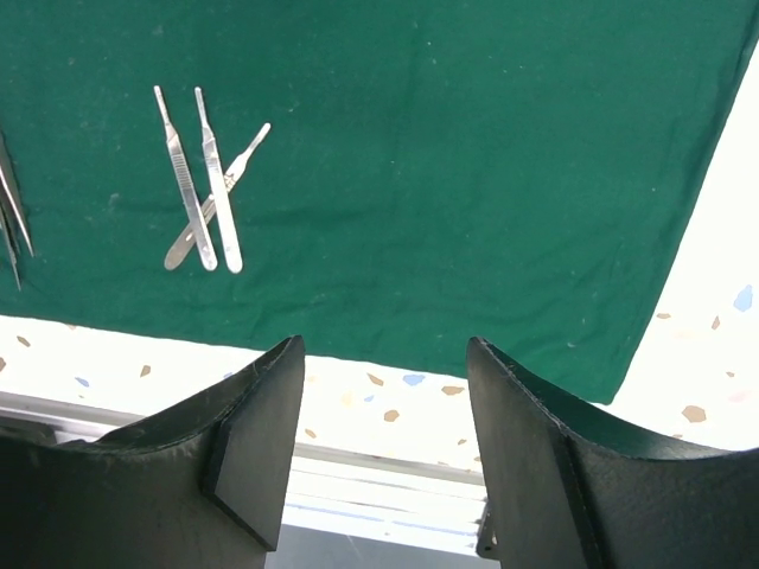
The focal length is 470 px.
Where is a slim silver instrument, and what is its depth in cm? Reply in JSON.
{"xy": [191, 202], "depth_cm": 32.1}
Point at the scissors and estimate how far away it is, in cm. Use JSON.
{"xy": [12, 212], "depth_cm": 33.7}
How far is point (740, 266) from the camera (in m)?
0.303
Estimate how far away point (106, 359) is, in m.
0.395
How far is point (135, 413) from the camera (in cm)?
41.8
